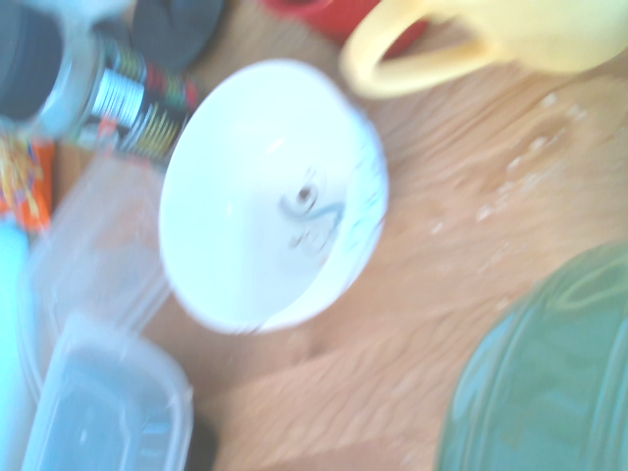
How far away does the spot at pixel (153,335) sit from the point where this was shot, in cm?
43.2 centimeters
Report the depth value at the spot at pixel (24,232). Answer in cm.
55.3 centimeters
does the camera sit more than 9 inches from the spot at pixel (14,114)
yes
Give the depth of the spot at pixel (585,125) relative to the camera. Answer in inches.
11.1 inches
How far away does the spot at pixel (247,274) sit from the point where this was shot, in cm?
35.2 centimeters
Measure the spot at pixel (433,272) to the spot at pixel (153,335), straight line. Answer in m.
0.222 meters
